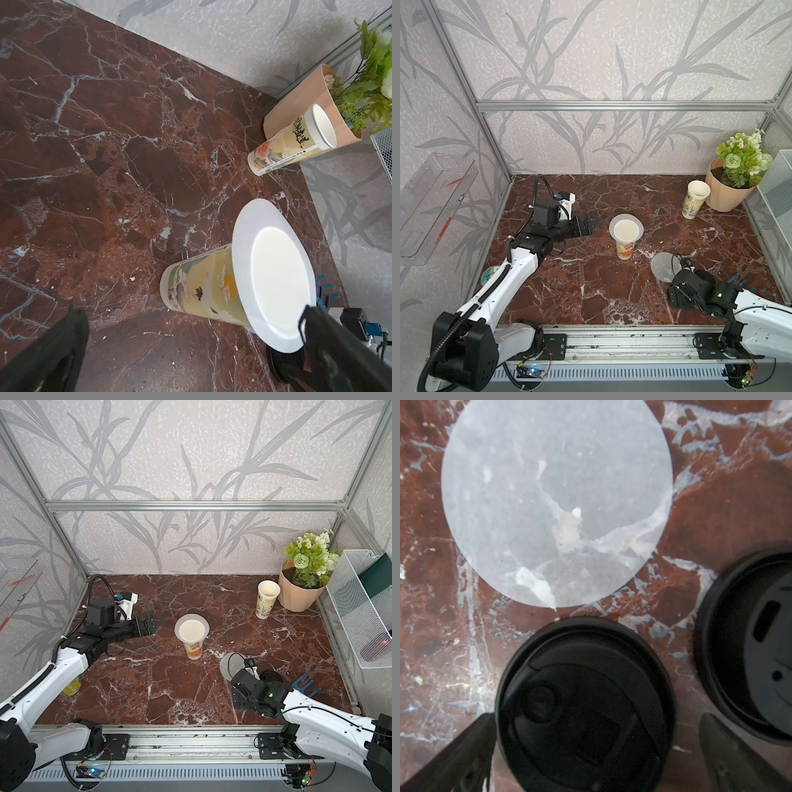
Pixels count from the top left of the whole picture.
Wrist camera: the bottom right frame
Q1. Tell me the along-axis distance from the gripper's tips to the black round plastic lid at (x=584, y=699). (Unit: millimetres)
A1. 7 millimetres

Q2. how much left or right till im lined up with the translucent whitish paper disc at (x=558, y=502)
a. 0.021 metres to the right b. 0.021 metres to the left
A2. b. 0.021 metres to the left

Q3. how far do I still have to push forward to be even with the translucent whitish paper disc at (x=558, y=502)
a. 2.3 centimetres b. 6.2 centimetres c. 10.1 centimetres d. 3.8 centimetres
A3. b. 6.2 centimetres

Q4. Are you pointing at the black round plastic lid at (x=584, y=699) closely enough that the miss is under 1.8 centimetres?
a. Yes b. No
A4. a. Yes

